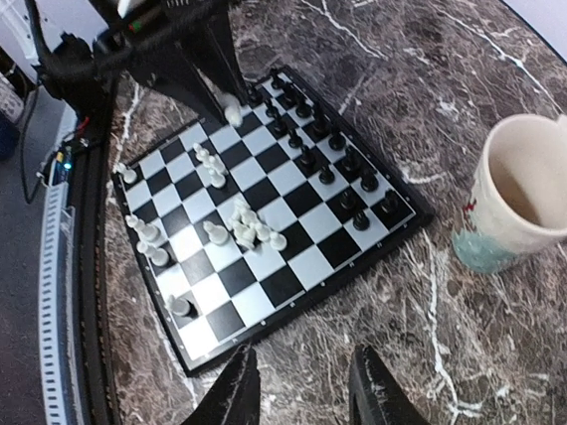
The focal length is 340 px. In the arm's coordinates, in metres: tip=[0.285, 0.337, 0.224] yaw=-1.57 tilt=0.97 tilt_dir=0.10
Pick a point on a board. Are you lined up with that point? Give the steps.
Board: pixel (245, 293)
Going straight down, the gripper lands at: (338, 361)
Error right in the image ≈ -0.085 m
Error up in the image ≈ 0.063 m
Image right, in the arm's axes = (cos(yaw), sin(yaw)) = (cos(-1.57), sin(-1.57)) = (0.001, -1.000)
Image up, in the arm's axes = (-sin(yaw), cos(yaw)) = (1.000, 0.001)
Move = error right * image right + error up * image up = -0.085 * (0.001, -1.000) + 0.063 * (1.000, 0.001) = (0.063, 0.085) m
New position = tip + move = (0.285, 0.337) + (0.063, 0.085) = (0.348, 0.422) m
Length of the move = sqrt(0.063^2 + 0.085^2) = 0.106 m
Lined up (within 0.02 m)? 0.106 >= 0.02, so no
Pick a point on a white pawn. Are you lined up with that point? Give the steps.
White pawn: pixel (218, 235)
Going straight down, the gripper lands at: (338, 361)
Error right in the image ≈ -0.113 m
Error up in the image ≈ 0.118 m
Image right, in the arm's axes = (cos(yaw), sin(yaw)) = (cos(-1.57), sin(-1.57)) = (0.001, -1.000)
Image up, in the arm's axes = (-sin(yaw), cos(yaw)) = (1.000, 0.001)
Move = error right * image right + error up * image up = -0.113 * (0.001, -1.000) + 0.118 * (1.000, 0.001) = (0.118, 0.113) m
New position = tip + move = (0.285, 0.337) + (0.118, 0.113) = (0.403, 0.450) m
Length of the move = sqrt(0.118^2 + 0.113^2) = 0.163 m
Lined up (within 0.02 m)? 0.163 >= 0.02, so no
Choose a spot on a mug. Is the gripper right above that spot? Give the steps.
Mug: pixel (534, 197)
Going straight down, the gripper lands at: (338, 361)
Error right in the image ≈ 0.170 m
Error up in the image ≈ 0.107 m
Image right, in the arm's axes = (cos(yaw), sin(yaw)) = (cos(-1.57), sin(-1.57)) = (0.001, -1.000)
Image up, in the arm's axes = (-sin(yaw), cos(yaw)) = (1.000, 0.001)
Move = error right * image right + error up * image up = 0.170 * (0.001, -1.000) + 0.107 * (1.000, 0.001) = (0.107, -0.170) m
New position = tip + move = (0.285, 0.337) + (0.107, -0.170) = (0.392, 0.167) m
Length of the move = sqrt(0.107^2 + (-0.170)^2) = 0.201 m
Lined up (within 0.02 m)? 0.201 >= 0.02, so no
